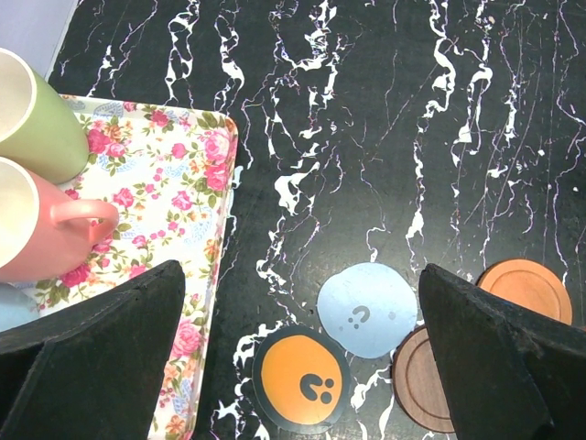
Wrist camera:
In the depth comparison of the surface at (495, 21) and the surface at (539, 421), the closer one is the surface at (539, 421).
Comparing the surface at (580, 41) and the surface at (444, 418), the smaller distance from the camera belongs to the surface at (444, 418).
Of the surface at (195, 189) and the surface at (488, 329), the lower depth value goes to the surface at (488, 329).
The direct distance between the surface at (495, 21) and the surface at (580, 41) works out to 10 cm.
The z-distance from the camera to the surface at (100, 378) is 9 cm.
